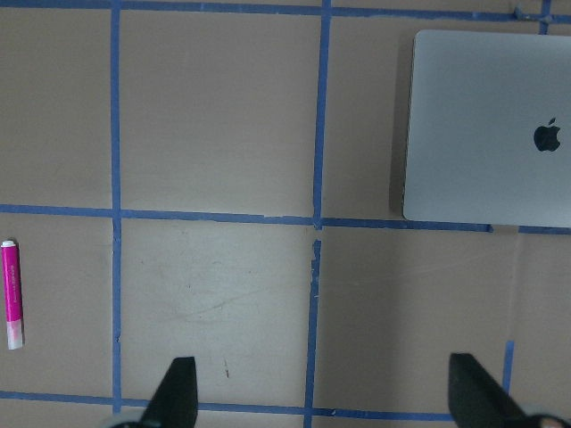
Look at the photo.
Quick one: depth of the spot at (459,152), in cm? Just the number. 46.6
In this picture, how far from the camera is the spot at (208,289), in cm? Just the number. 50.1
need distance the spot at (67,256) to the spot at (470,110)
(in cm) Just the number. 50.2
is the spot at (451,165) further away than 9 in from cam Yes.
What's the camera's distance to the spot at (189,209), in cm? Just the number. 49.0
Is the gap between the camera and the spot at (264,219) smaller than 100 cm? Yes.
